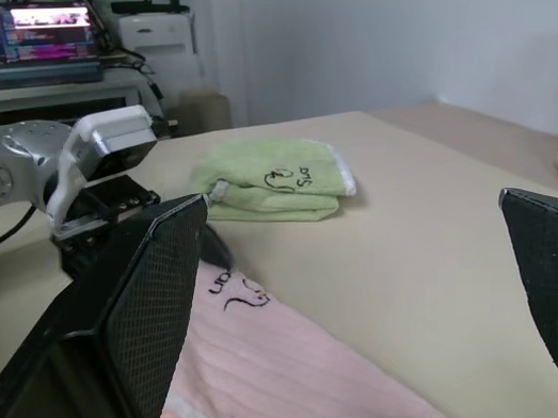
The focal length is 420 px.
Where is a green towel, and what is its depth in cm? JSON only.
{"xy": [256, 178], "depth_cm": 43.2}
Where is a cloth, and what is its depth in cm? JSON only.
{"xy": [260, 374], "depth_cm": 24.9}
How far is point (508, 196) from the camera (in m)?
0.10
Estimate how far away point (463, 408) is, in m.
0.23
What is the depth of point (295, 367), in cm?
25.3
